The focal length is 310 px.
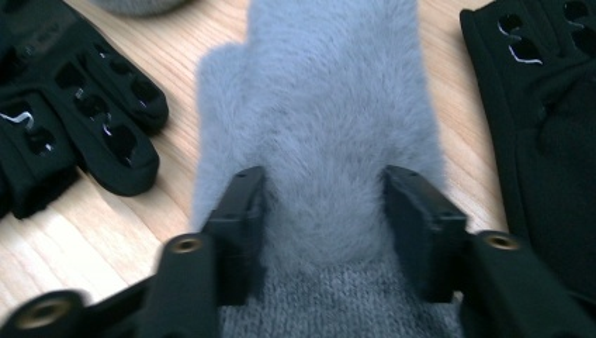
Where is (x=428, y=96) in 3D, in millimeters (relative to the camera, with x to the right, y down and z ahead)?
(52, -29, 120)

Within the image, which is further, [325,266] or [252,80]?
[252,80]

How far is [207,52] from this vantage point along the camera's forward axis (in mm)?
152

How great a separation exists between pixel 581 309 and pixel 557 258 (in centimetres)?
7.2

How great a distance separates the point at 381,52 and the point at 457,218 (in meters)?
0.080

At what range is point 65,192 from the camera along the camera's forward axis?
0.128m

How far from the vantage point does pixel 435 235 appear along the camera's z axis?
0.221 ft

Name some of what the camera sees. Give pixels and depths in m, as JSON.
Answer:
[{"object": "grey mitten", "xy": [331, 90], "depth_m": 0.114}]

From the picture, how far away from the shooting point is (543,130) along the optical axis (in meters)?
0.121

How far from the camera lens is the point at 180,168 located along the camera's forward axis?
0.432ft

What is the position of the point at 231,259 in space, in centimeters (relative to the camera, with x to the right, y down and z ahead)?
(-1.5, 2.1, 7.0)

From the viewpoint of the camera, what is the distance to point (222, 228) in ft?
0.225

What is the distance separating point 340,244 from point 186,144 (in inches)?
3.26

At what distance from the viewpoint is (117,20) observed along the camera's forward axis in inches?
6.73

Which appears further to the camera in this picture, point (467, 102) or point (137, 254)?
point (467, 102)

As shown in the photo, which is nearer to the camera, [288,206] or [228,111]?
[288,206]

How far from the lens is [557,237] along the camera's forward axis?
0.106 metres

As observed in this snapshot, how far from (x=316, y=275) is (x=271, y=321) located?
0.019 m
